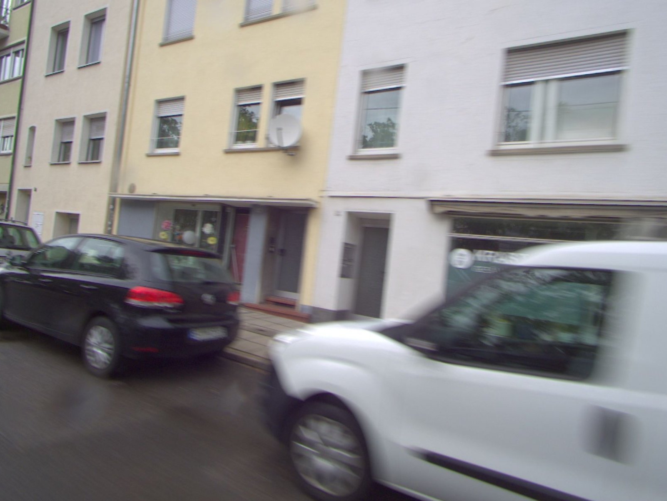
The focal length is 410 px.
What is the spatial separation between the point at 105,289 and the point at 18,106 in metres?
16.1

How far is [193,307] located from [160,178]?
7.97 metres

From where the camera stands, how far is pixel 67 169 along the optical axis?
43.8ft

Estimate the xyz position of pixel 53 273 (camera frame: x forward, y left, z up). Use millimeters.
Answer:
(4902, 3418, -267)

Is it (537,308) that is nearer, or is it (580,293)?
(580,293)

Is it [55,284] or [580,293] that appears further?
[55,284]

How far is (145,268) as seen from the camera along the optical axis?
425 cm

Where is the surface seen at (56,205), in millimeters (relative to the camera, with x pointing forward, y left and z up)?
(13479, 9280, 1441)

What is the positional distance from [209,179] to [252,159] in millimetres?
1414

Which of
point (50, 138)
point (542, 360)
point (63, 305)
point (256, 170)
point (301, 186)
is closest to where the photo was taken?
point (542, 360)

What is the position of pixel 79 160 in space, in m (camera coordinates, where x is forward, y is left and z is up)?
(13.10, 8.22, 2.80)

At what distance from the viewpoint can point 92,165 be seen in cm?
1261

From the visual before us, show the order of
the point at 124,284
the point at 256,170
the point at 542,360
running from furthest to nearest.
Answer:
1. the point at 256,170
2. the point at 124,284
3. the point at 542,360

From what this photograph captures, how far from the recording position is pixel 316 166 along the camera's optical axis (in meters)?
8.89

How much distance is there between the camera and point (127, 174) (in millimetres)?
11950

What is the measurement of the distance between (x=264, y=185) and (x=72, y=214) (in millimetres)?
8348

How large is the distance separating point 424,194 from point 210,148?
18.9 feet

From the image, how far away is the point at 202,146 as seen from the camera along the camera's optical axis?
34.8ft

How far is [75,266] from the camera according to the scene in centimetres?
490

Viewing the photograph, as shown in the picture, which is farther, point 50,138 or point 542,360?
point 50,138

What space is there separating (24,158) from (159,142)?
22.8 feet

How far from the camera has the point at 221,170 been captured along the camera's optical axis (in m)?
10.2

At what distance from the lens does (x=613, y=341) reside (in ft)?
7.05
